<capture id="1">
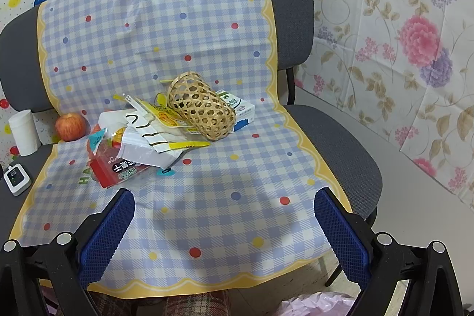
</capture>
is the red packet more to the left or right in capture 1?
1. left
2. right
1
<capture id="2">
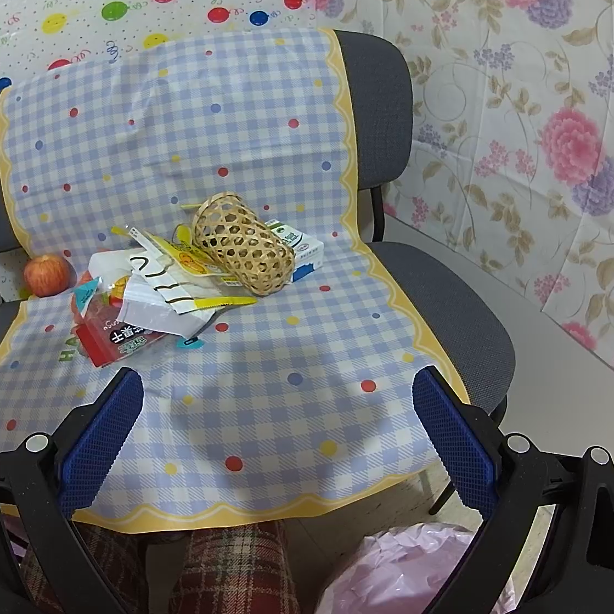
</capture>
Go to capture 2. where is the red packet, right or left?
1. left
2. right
1
